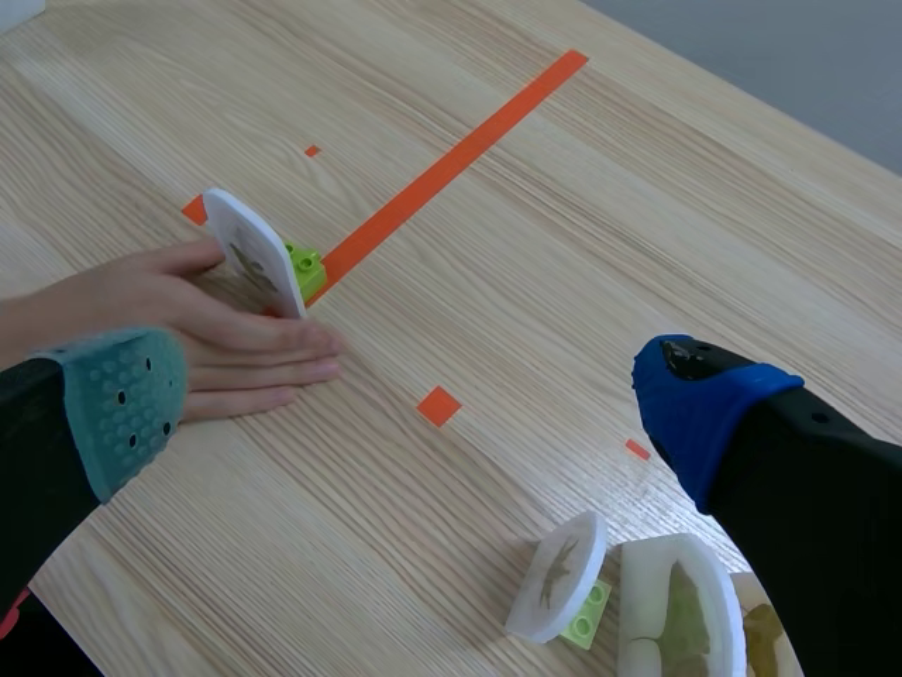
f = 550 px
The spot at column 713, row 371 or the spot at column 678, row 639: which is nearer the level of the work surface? The spot at column 678, row 639
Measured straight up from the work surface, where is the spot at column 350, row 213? 0.0 cm
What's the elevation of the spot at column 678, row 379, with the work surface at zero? 22.7 cm
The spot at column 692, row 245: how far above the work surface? 0.0 cm
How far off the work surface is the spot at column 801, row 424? 24.8 cm
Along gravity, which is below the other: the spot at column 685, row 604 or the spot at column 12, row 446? The spot at column 685, row 604
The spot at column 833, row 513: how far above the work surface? 24.9 cm
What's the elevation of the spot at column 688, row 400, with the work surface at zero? 22.8 cm
